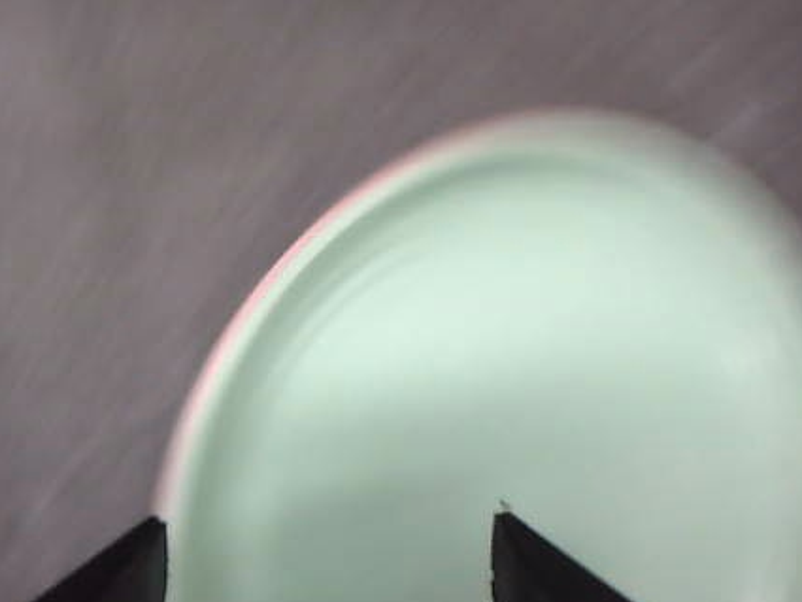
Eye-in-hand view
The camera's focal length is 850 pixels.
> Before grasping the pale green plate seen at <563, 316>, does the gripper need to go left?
Nope.
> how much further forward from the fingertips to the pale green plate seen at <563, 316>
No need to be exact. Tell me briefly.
0.13 meters along the approach axis.
